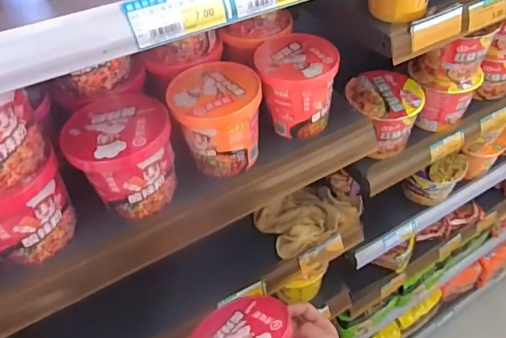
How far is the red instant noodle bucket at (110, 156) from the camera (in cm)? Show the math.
Endpoints: (125, 93), (125, 218)
Actual size ≈ 15.2 cm
Size in pixels = 218 − 93 = 125 px
Focal length ≈ 440 px
Depth = focal length × actual size / size in pixels = 440 × 15.2 / 125 = 53.5 cm
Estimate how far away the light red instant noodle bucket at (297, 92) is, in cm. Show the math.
Endpoints: (298, 32), (298, 139)
Actual size ≈ 15.3 cm
Size in pixels = 139 − 32 = 107 px
Depth = focal length × actual size / size in pixels = 440 × 15.3 / 107 = 62.9 cm
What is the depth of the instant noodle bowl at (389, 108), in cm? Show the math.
Endpoints: (384, 70), (384, 158)
Actual size ≈ 15.5 cm
Size in pixels = 158 − 70 = 88 px
Depth = focal length × actual size / size in pixels = 440 × 15.5 / 88 = 77.5 cm
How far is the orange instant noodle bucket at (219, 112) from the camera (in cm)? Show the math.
Endpoints: (216, 61), (216, 177)
Actual size ≈ 15.3 cm
Size in pixels = 177 − 61 = 116 px
Depth = focal length × actual size / size in pixels = 440 × 15.3 / 116 = 58.0 cm
